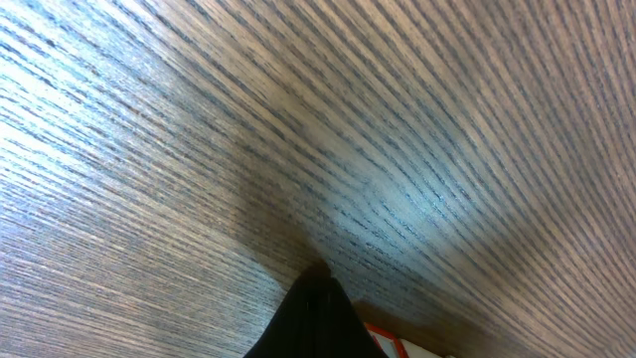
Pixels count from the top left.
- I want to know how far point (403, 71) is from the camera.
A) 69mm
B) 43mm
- A) 69mm
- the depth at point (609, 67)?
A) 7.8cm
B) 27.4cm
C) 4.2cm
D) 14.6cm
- A) 7.8cm
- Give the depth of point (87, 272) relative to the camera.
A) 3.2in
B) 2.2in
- A) 3.2in
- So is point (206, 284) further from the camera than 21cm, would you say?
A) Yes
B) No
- B) No
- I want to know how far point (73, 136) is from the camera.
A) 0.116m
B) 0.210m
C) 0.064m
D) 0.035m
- C) 0.064m
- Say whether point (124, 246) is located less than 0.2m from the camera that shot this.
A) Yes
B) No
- A) Yes
